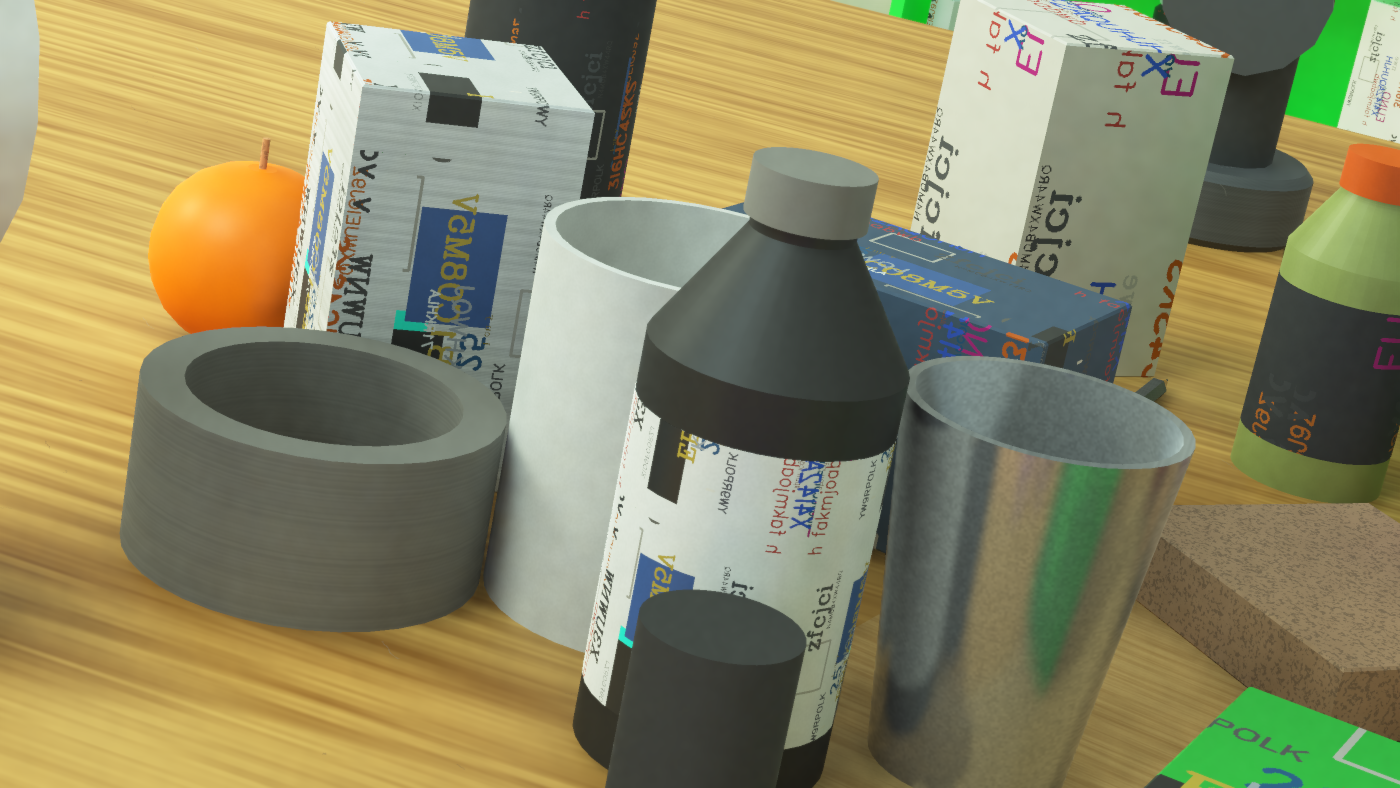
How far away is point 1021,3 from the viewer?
105.6cm

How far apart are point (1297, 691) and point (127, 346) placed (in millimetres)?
384

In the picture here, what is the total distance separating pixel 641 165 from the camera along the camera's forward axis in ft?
4.042

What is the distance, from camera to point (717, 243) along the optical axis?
31.32 inches

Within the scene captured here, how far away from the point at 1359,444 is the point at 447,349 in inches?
13.31

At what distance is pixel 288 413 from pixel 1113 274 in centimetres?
37.0

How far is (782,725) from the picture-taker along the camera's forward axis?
0.635 meters

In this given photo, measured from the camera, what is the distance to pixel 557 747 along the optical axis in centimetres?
69.6

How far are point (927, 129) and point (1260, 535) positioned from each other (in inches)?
22.56

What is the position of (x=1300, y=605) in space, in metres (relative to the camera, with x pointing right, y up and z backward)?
(0.173, -0.061, -0.806)

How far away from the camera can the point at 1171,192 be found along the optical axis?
3.430 ft

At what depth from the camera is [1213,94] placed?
3.401ft

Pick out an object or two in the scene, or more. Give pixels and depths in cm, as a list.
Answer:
- box (434, 194): 80.4 cm

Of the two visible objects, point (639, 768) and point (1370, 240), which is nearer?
point (639, 768)

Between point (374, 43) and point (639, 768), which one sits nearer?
point (639, 768)

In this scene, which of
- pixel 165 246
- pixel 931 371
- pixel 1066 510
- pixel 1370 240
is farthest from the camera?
pixel 1370 240

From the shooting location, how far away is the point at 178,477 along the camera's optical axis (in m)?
0.729

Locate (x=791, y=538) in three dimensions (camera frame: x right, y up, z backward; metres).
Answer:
(0.021, -0.034, -0.656)
